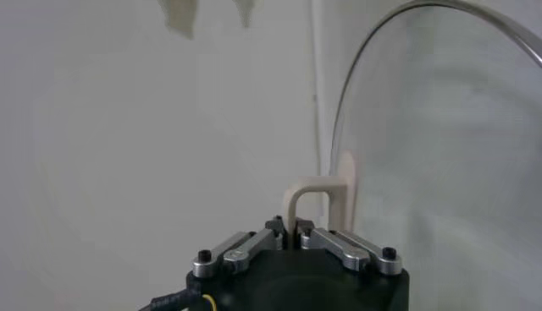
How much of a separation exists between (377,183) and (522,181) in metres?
0.172

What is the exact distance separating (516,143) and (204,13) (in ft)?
1.723

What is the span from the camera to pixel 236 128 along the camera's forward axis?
55.7 centimetres

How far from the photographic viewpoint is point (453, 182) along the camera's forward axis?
0.602ft

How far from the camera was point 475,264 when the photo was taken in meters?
0.171

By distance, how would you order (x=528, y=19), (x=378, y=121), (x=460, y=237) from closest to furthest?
(x=528, y=19), (x=460, y=237), (x=378, y=121)

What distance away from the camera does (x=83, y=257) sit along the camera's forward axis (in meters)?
0.578

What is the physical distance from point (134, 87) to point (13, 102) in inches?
8.83

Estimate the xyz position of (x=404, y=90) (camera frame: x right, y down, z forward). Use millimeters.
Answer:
(110, -57, 233)

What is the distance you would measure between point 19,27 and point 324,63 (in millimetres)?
550

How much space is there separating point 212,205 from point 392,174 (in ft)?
1.323

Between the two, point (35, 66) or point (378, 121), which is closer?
point (378, 121)

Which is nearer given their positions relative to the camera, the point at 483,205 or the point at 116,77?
the point at 483,205

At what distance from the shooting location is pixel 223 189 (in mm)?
576

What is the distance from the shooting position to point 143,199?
1.859ft

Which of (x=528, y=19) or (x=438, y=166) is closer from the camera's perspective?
(x=528, y=19)

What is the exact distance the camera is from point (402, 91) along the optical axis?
236 millimetres

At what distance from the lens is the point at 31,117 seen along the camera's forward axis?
52.5cm

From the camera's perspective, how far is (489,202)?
156 millimetres

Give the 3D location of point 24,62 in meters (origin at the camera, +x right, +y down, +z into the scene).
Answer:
(-0.459, -0.177, 0.507)

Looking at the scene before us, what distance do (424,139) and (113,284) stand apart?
664 millimetres

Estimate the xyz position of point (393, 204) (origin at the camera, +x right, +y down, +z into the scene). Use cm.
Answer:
(11.8, 4.6, 27.5)

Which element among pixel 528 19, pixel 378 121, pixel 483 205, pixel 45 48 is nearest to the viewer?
pixel 528 19
